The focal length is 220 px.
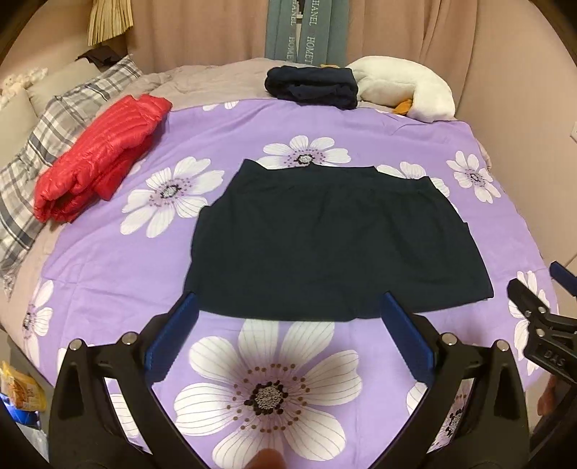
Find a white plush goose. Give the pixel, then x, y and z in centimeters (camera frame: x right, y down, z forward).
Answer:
(406, 90), at (43.4, -51.3, 60.9)

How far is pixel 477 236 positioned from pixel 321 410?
496 millimetres

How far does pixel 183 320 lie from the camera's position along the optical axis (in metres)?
0.089

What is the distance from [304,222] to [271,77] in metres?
0.550

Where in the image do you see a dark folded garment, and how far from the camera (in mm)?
(311,87), 591 mm

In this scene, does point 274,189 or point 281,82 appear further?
point 281,82

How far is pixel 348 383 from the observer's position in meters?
0.231

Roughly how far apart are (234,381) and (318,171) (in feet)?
1.412

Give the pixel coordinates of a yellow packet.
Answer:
[22, 390]

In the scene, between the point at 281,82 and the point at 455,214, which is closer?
the point at 455,214

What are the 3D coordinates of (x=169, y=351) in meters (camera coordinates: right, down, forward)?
(-0.049, 0.050, 0.072)

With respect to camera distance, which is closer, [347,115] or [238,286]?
[238,286]

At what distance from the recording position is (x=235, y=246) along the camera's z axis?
35.5 cm

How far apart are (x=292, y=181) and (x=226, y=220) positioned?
0.164m

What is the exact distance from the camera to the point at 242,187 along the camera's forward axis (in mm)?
429

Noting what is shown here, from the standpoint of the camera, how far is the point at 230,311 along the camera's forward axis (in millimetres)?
284

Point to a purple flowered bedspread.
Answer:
(107,252)

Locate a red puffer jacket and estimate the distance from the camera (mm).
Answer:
[104,158], 410 mm

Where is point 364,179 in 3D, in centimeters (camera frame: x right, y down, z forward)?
(17.1, -11.5, 47.3)

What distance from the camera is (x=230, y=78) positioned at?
854 mm

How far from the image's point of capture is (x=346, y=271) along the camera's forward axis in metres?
0.332

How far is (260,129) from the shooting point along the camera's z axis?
621mm
